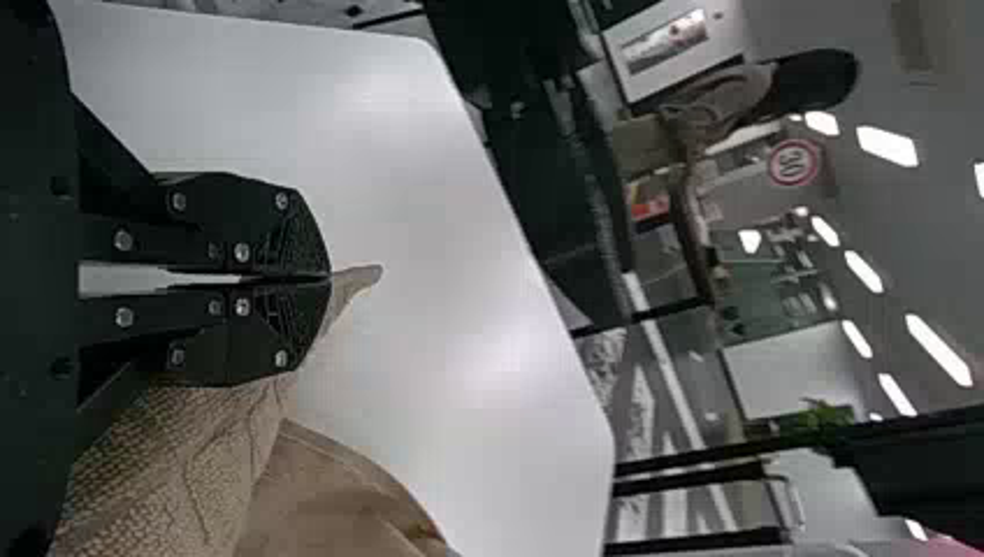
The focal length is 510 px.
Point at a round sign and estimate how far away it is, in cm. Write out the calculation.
Location: (794, 161)
Edge pixels: (794, 140), (794, 186)
Size in the image = 186 - 140 = 46 px
Actual size ≈ 42.2 cm
Distance = focal length * actual size / size in the image = 510 * 42.2 / 46 = 467.9 cm
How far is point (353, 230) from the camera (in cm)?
35.9
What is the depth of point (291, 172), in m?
0.322
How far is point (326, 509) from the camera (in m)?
0.261
